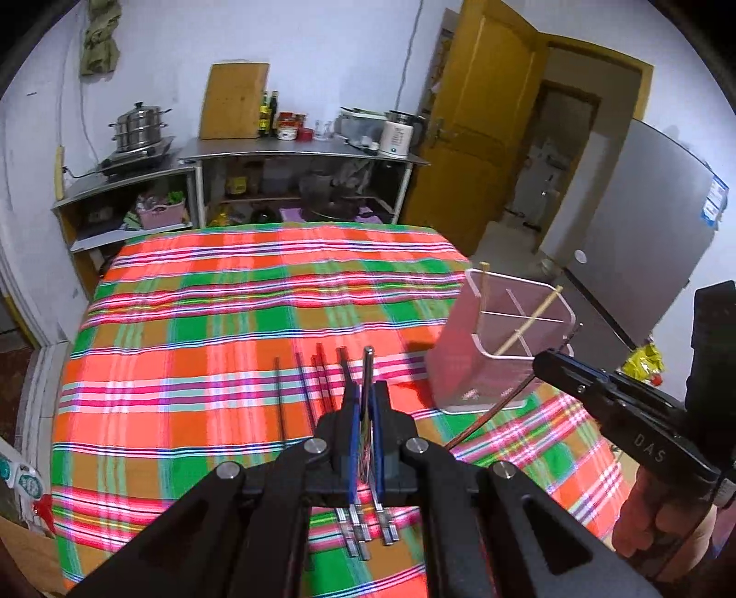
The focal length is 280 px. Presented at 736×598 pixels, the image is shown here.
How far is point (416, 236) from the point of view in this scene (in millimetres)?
638

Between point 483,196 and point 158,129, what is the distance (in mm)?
1984

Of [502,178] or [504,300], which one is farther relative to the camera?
[502,178]

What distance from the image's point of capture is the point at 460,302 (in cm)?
29.1

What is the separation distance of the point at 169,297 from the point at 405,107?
1.745m

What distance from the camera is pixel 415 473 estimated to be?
2.83 inches

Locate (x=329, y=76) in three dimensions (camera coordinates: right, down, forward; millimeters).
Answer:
(-184, -1299, 1118)

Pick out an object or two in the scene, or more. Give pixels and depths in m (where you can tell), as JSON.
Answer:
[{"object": "yellow door", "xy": [479, 138], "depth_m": 1.368}, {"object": "steamer pot", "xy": [138, 129]}, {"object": "plaid tablecloth", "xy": [207, 322], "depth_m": 0.325}, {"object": "grey fridge", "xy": [644, 221]}, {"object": "dark chopstick", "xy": [368, 364]}]

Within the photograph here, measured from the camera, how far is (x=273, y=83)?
40.92 inches

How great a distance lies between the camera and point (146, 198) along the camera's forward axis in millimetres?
868

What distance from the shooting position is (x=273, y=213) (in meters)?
1.464

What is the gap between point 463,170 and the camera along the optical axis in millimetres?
1511

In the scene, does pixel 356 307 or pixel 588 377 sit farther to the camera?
pixel 356 307

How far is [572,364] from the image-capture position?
0.135 meters

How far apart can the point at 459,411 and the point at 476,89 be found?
1.670m

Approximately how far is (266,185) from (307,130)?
0.372m

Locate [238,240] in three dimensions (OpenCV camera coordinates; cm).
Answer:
(-23.7, -14.4, 49.0)

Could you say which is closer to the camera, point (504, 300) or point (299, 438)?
point (299, 438)
